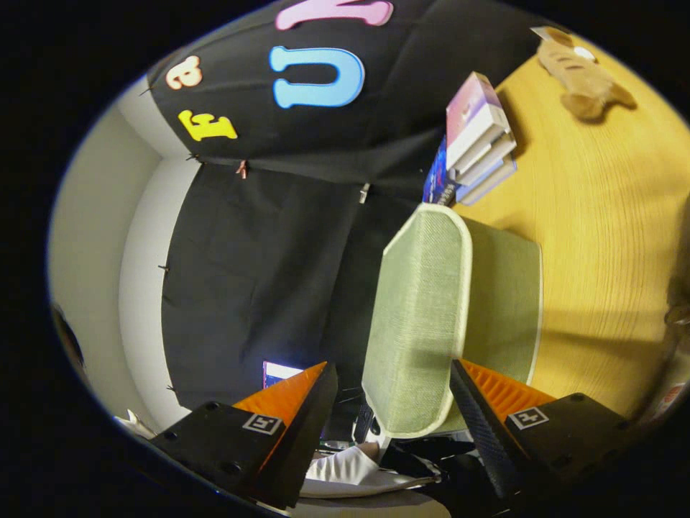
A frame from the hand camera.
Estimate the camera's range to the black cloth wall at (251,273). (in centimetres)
115.5 cm

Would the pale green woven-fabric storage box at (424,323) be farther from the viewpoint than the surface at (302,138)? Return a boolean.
False

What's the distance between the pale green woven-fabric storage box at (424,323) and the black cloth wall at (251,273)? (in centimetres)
112.1 cm

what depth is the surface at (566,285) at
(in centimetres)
17.0 cm

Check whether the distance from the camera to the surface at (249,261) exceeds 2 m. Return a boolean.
False

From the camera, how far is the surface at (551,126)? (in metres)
0.195 m

